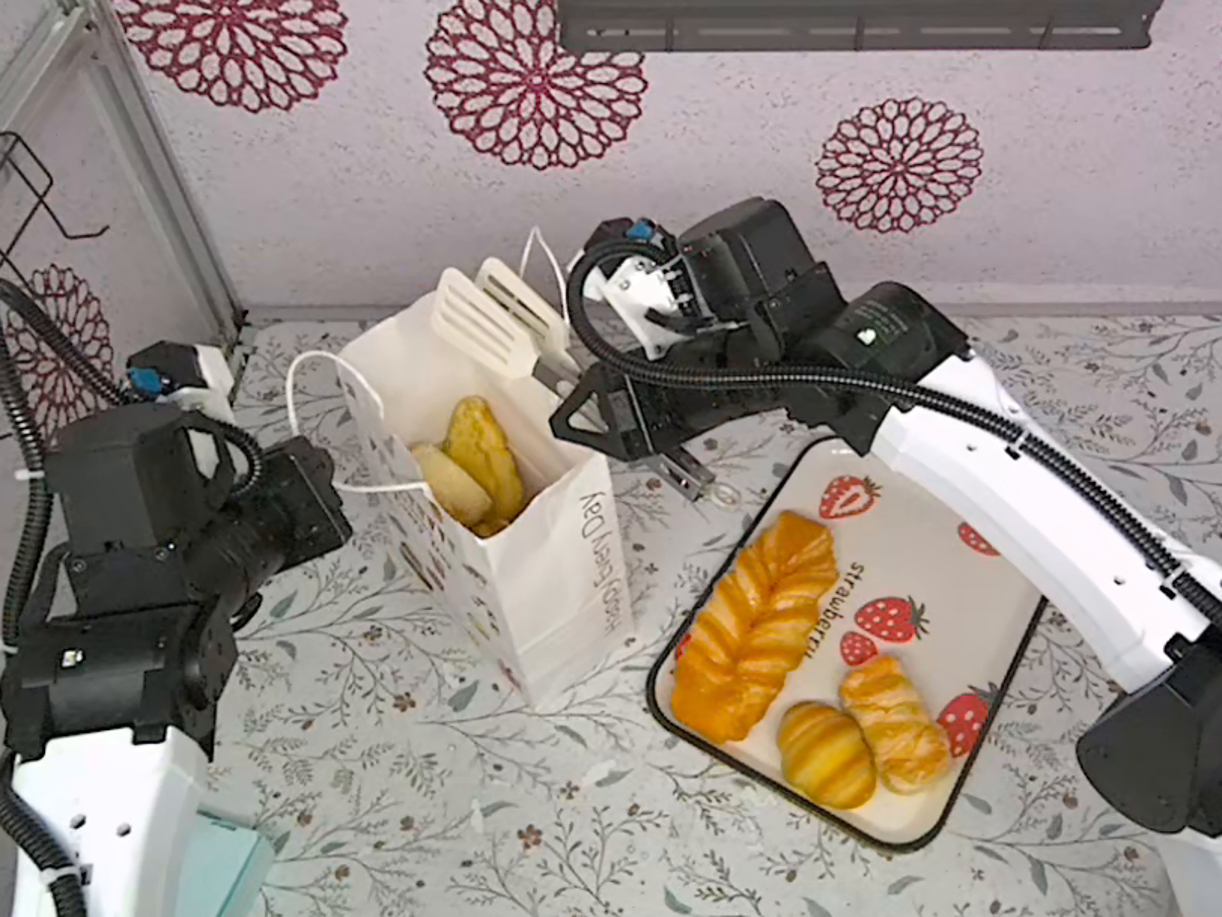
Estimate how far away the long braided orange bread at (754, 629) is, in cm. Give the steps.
Physical span ≈ 22.8 cm
Opposite edges: (690, 738), (817, 520)
Span in the image = √((817 − 690)² + (738 − 520)²) = 252 px
Focal length ≈ 1120 px
Distance = focal length × physical span / span in the image = 1120 × 22.8 / 252 = 101.3 cm
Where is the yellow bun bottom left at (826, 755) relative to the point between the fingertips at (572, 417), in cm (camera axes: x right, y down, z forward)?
18.7, 26.3, 9.7
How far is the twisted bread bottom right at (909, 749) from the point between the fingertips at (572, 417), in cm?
37.7
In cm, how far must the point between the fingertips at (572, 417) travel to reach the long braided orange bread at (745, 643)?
29.1
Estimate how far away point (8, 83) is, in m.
0.89
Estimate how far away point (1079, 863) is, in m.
0.86
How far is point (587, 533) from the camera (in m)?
0.83
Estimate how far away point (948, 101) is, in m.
1.09
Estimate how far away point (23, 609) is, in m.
0.52
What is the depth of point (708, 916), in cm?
84.1
